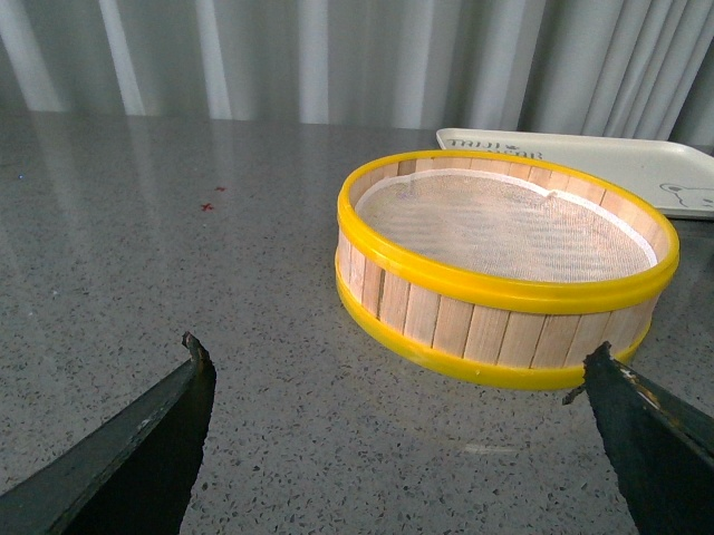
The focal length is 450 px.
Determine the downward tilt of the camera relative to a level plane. 31°
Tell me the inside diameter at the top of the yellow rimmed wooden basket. 8.3 inches
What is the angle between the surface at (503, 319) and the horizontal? 89°
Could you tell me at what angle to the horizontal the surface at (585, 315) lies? 85°
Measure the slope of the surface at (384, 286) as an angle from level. 87°
